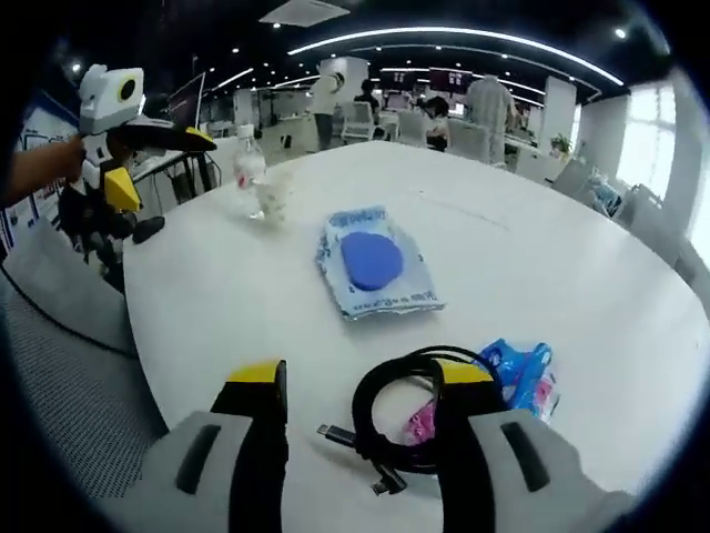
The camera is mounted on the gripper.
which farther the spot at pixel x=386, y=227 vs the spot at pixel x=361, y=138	the spot at pixel x=361, y=138
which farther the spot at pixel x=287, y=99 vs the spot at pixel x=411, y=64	the spot at pixel x=287, y=99
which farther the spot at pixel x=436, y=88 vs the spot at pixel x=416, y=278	the spot at pixel x=436, y=88
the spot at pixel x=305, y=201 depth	0.5 m
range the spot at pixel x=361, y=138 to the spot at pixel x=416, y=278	3.1 m
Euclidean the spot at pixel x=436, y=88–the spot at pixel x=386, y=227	3.3 m
